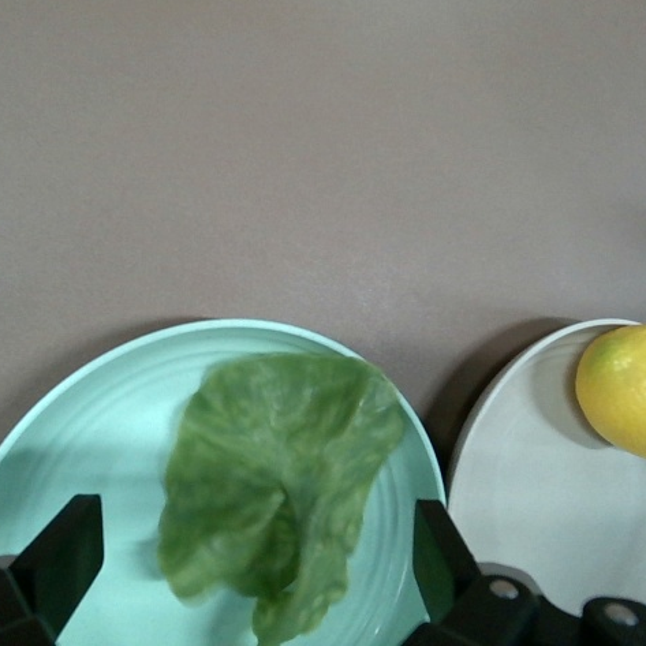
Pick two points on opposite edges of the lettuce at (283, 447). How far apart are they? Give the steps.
True span ~ 10.1 cm
Edge pixels: (232, 589), (317, 354)
Span in the image = sqrt((317 - 232)**2 + (589 - 354)**2) = 250 px
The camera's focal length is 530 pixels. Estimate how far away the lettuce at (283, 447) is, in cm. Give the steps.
Depth = focal length * true span / span in the image = 530 * 10.1 / 250 = 21.4 cm
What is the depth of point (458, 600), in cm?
10.5
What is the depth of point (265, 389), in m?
0.21
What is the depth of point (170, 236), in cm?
21.3
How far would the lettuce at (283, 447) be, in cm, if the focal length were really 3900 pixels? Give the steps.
Depth = focal length * true span / span in the image = 3900 * 10.1 / 250 = 157.6 cm
